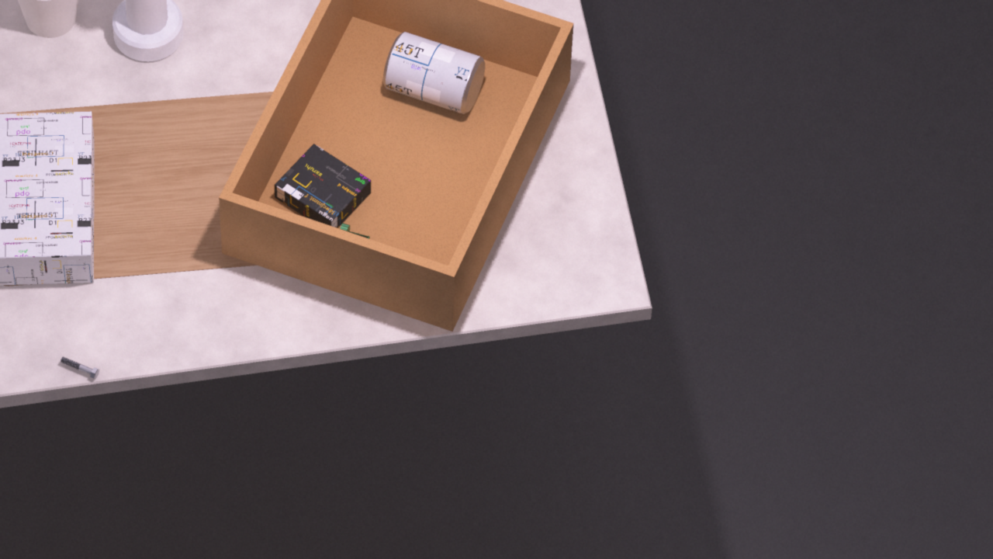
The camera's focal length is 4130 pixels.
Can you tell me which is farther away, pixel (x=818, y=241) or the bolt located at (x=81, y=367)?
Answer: pixel (x=818, y=241)
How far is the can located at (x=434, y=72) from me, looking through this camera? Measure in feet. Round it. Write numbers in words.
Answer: seventeen feet
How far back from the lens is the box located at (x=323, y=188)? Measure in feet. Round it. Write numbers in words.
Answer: sixteen feet
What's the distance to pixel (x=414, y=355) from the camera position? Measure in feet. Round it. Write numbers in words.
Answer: nineteen feet
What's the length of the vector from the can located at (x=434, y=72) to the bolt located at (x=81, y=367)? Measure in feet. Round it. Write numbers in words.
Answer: two feet
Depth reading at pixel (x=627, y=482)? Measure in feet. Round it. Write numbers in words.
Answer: eighteen feet
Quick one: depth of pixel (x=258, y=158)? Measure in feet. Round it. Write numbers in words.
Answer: sixteen feet
